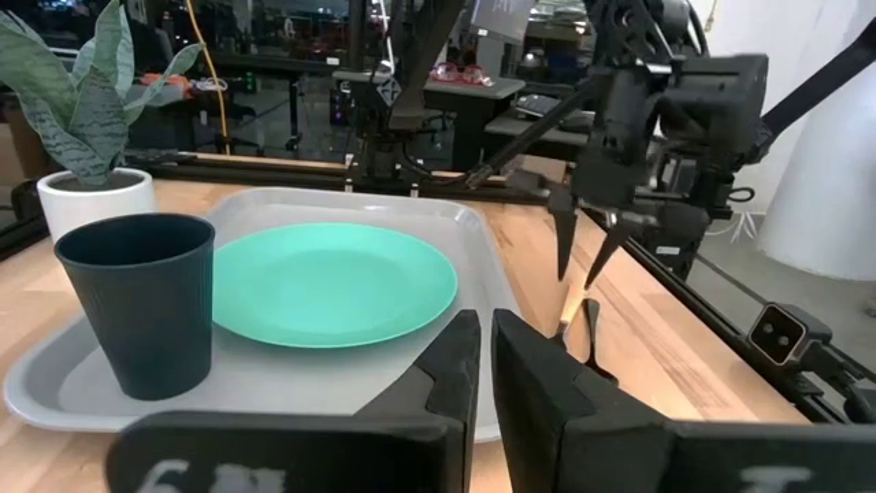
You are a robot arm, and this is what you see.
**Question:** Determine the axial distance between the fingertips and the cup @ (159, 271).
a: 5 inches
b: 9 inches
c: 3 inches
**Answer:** a

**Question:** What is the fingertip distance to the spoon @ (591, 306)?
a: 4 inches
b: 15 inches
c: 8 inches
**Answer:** b

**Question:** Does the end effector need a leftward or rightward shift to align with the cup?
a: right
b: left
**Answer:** b

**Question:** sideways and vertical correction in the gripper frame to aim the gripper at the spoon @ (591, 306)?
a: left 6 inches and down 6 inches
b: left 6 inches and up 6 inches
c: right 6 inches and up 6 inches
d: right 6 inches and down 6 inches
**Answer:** d

